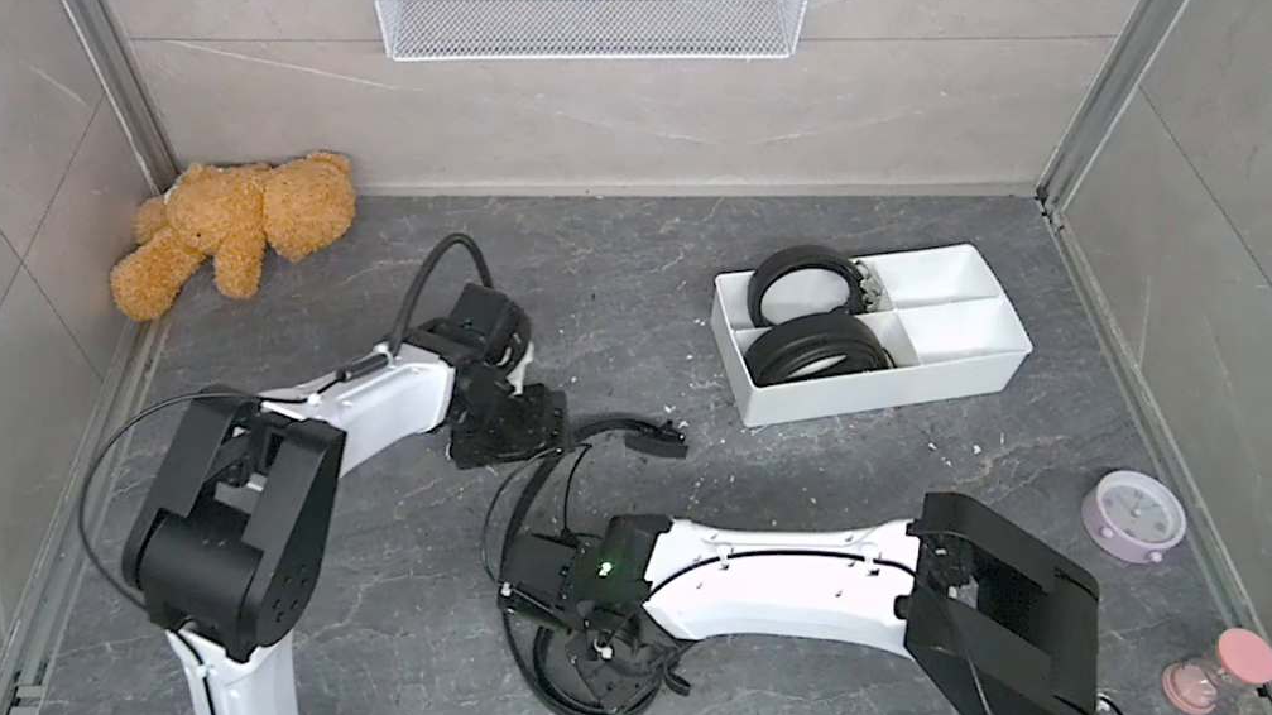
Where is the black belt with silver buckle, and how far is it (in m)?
(792, 259), 1.030 m
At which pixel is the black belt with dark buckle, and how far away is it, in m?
(796, 346), 0.939 m
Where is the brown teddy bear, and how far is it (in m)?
(228, 214), 1.078 m
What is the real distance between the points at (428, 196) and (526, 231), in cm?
15.1
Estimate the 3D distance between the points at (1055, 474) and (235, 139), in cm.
105.4
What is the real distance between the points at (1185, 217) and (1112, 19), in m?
0.24
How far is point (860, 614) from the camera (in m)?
0.50
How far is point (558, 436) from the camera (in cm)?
88.0
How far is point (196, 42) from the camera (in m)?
1.09
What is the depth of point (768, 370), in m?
0.95
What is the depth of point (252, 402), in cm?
54.2
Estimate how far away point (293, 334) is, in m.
1.09
